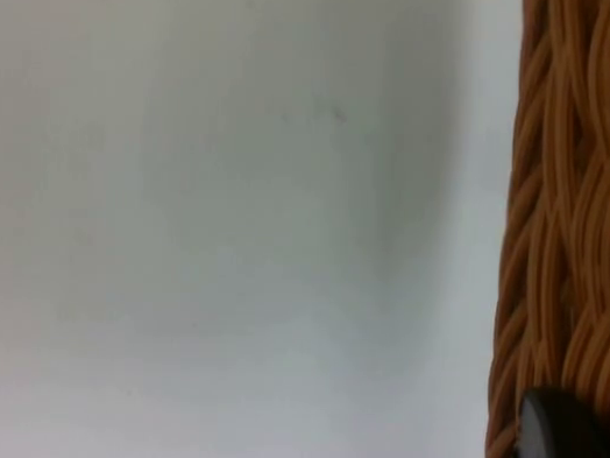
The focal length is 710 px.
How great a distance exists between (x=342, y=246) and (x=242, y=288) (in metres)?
0.049

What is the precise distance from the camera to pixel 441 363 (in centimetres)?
34.3

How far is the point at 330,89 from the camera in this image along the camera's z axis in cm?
28.7

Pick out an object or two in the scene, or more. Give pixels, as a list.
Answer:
- wicker basket (602, 205)

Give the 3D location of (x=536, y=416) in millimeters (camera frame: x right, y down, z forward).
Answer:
(40, 32, 123)

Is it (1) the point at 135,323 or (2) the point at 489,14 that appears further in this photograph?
(2) the point at 489,14

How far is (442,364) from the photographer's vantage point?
34.3cm

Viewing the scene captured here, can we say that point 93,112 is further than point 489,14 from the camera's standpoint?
No

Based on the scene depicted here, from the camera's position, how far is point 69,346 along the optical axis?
0.249 m

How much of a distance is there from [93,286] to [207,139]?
0.066m

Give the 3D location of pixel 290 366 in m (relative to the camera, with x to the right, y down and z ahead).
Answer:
(-0.006, 0.058, 0.299)

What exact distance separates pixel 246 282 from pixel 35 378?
0.271ft

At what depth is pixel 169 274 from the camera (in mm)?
264

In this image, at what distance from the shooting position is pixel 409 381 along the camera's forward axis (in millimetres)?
334

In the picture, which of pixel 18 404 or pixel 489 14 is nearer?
pixel 18 404

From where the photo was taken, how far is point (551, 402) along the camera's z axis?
0.125 metres

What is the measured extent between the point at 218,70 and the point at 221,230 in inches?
2.32

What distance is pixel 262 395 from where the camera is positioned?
0.964ft
